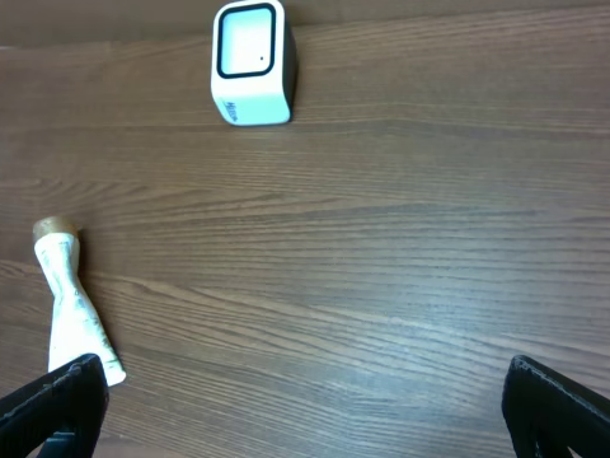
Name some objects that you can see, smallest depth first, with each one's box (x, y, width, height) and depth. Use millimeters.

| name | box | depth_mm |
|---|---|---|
| white tube | [34, 218, 92, 169] | 439 |
| white electronic device | [211, 0, 86, 126] | 467 |

